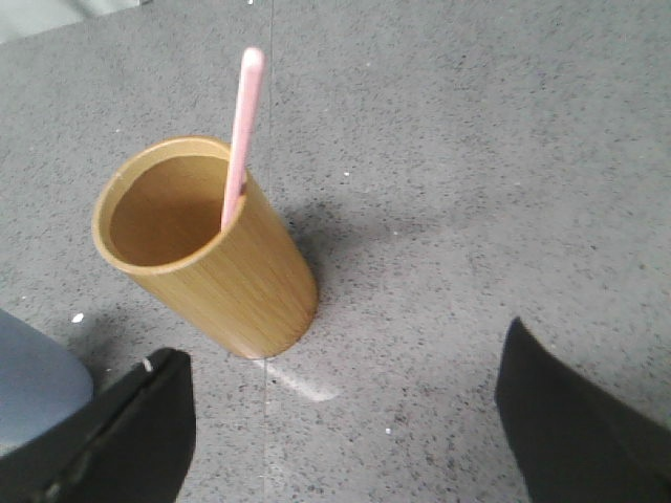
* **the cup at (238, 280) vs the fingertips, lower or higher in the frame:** higher
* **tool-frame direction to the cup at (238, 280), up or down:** down
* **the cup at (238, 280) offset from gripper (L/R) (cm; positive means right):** -5.1
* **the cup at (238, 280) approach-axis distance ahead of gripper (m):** 0.138
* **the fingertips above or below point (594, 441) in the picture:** above
